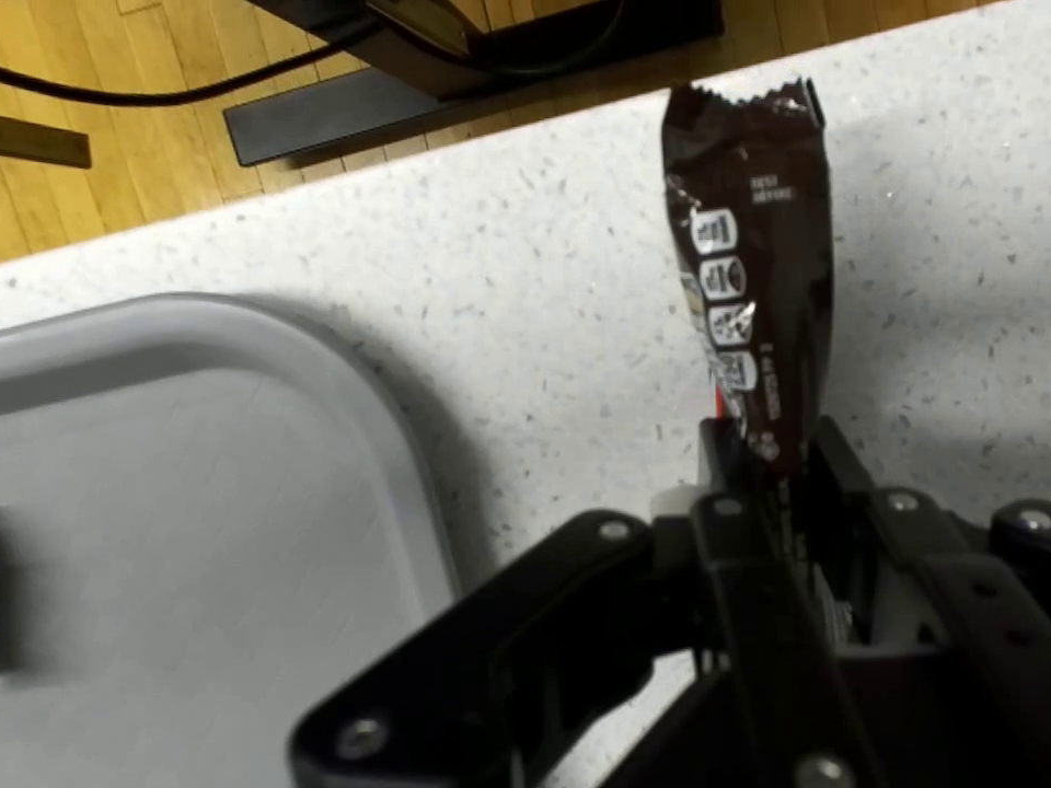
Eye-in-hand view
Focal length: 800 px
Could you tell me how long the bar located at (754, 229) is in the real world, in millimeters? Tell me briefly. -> It's 63 millimeters long.
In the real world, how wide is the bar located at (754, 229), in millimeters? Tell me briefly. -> Close to 26 millimeters.
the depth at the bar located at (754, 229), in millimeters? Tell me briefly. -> About 133 millimeters from the camera.
